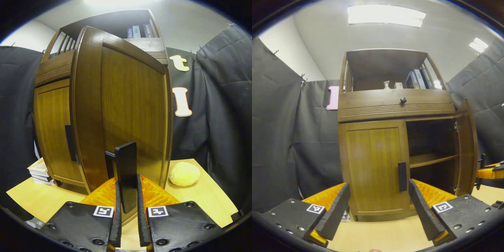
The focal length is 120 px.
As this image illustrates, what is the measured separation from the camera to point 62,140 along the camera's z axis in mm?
384

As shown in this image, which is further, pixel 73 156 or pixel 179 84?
pixel 179 84

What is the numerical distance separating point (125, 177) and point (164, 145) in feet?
0.805

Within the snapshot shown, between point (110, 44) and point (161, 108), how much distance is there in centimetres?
23.0

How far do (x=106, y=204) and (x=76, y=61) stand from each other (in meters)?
0.188

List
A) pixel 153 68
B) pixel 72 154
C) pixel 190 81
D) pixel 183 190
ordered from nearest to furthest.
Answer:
pixel 153 68
pixel 72 154
pixel 183 190
pixel 190 81

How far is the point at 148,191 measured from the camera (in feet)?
0.314

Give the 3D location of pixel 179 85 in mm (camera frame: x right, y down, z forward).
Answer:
(558, -487, 1011)

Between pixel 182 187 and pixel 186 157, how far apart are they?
0.662 m

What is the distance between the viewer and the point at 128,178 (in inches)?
4.85

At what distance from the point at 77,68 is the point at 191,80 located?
4.180ft

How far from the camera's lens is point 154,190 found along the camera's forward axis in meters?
0.095

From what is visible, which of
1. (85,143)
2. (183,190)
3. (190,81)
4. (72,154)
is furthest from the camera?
(190,81)

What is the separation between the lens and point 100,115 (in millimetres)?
155

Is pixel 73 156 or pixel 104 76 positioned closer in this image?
pixel 104 76

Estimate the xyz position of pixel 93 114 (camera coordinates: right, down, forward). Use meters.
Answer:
(-0.044, -0.018, 0.147)

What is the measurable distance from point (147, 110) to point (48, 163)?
0.529 metres

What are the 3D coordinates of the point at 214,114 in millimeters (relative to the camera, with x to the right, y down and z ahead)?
(807, -125, 795)

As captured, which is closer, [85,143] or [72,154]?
[85,143]

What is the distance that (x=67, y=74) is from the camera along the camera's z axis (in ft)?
1.093

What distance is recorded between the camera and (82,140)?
0.138 meters

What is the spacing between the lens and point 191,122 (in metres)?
1.019

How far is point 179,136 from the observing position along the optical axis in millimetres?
1057
